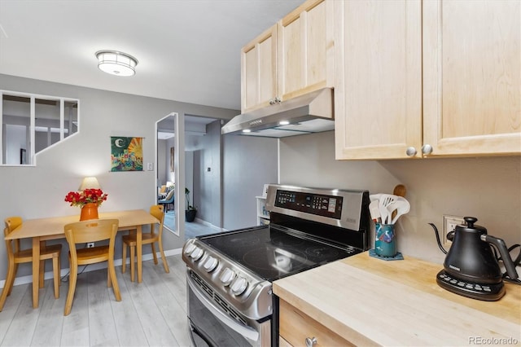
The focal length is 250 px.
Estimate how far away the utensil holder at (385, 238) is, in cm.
113.7
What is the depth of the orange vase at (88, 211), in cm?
268.0
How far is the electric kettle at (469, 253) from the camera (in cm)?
80.6
